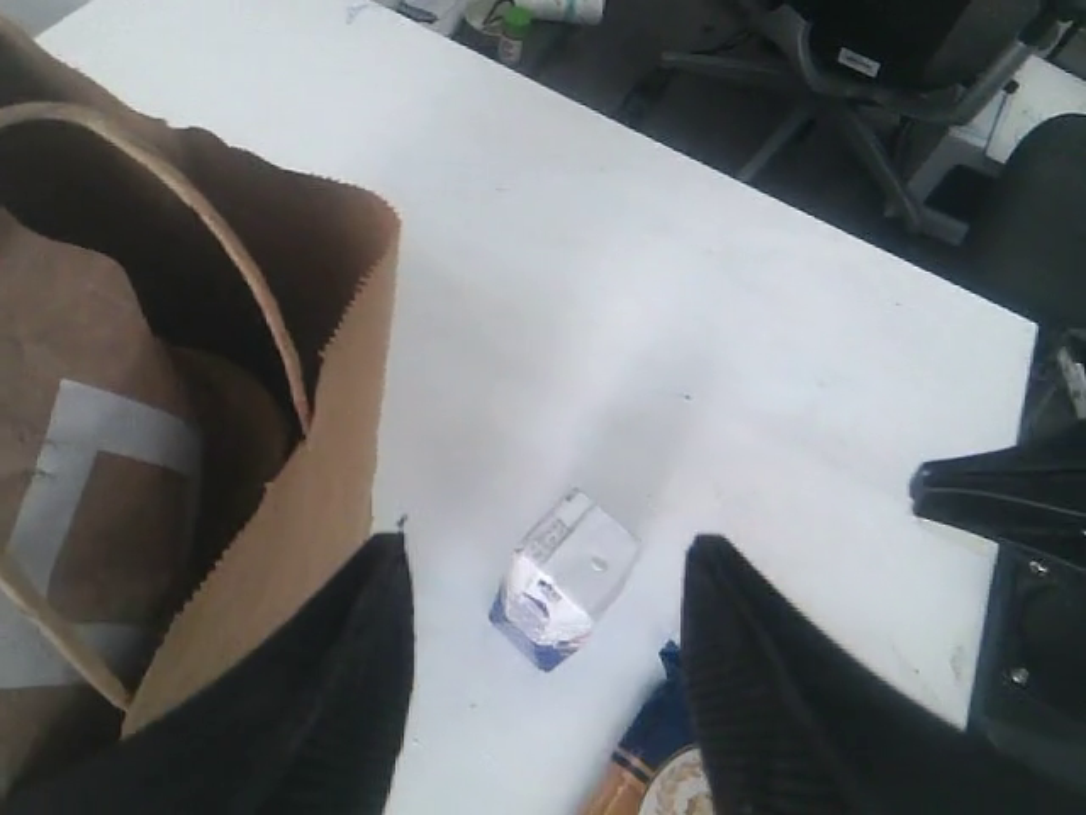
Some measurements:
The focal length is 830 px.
| distance camera to the carton @ (569, 583) | 36 cm. |
| the carton @ (569, 583) width | 5 cm. |
